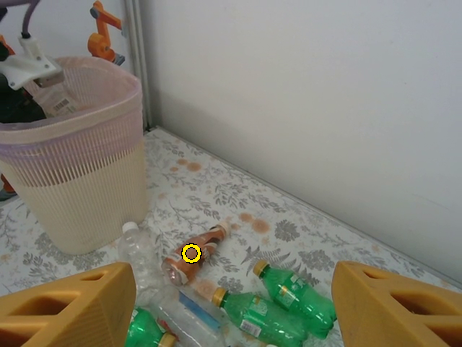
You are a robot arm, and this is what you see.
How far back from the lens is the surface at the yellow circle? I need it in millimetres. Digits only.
516
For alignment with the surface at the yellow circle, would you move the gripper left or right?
left
